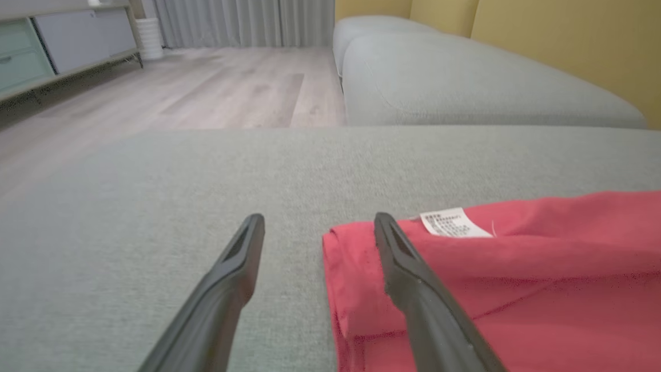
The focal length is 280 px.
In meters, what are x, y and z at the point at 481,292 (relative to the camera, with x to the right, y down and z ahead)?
(0.073, 0.052, 0.136)

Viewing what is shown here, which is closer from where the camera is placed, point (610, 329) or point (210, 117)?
point (610, 329)

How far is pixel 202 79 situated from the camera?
6.679 feet

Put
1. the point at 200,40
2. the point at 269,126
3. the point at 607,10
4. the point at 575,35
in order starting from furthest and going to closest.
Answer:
the point at 200,40 → the point at 269,126 → the point at 575,35 → the point at 607,10

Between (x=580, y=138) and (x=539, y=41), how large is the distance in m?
0.84

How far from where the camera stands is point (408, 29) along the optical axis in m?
1.44

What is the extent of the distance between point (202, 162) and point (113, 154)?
12.6 centimetres

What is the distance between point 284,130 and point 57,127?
1632 mm

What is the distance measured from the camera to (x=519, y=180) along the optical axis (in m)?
0.24

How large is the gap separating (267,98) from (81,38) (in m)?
1.33

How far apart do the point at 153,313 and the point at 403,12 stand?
9.073 feet

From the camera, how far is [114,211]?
21.5 centimetres

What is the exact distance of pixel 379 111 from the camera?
0.61 meters

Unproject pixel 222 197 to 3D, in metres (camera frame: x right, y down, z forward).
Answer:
(-0.088, 0.009, 0.225)

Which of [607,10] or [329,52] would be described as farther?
[329,52]

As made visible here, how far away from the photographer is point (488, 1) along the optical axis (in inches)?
49.80

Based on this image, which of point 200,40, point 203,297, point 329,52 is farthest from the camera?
point 200,40

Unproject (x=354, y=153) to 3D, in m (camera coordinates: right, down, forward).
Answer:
(0.024, -0.033, 0.289)

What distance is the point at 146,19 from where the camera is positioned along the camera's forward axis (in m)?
2.50

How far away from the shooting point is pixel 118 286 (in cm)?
15.5

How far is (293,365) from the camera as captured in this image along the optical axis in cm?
12.3

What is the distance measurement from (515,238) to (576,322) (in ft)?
0.16

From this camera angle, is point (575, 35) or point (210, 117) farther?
point (210, 117)
